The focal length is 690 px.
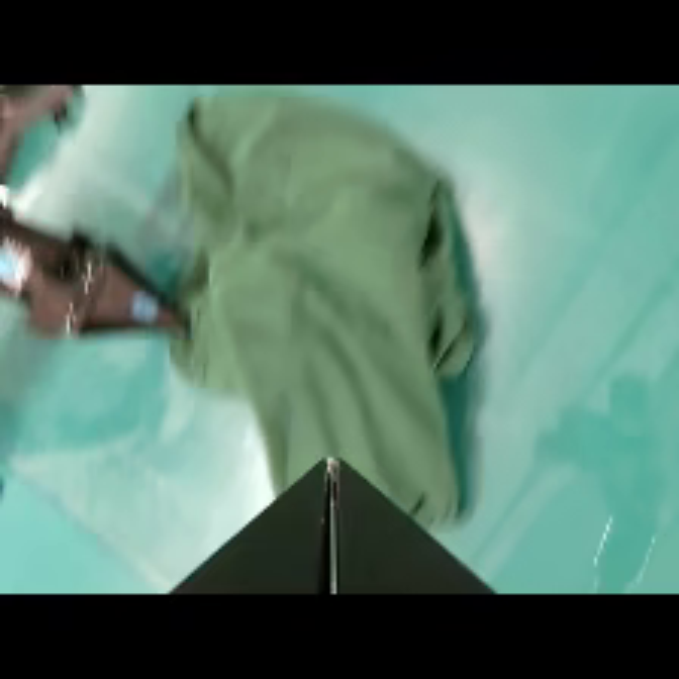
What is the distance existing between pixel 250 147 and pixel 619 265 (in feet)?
0.92

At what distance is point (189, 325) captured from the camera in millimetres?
565

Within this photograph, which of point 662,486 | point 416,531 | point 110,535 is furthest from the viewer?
point 110,535

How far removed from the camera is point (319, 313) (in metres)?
0.51

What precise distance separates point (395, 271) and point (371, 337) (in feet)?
0.16

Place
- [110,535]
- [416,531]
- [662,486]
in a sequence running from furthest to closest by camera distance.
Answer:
1. [110,535]
2. [662,486]
3. [416,531]

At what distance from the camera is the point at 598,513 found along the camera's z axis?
1.499 ft

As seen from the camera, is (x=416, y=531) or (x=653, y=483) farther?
(x=653, y=483)

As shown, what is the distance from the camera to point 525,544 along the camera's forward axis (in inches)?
18.68

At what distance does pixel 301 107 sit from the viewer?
53.0 centimetres

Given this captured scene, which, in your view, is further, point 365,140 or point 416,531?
point 365,140

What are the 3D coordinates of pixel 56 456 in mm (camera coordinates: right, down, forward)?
(-217, 72, 633)

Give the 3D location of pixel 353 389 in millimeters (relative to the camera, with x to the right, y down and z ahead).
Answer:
(41, 9, 490)

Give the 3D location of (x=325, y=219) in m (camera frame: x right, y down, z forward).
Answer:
(0.023, -0.116, 0.511)

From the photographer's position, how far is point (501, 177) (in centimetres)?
48.0

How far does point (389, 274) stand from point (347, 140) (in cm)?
11.2

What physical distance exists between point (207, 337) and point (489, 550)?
0.26 meters

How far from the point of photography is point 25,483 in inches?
25.46

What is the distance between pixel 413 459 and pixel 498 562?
0.09 m

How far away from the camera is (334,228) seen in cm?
50.6

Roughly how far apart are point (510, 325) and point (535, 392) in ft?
0.16

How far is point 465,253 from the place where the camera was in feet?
1.61
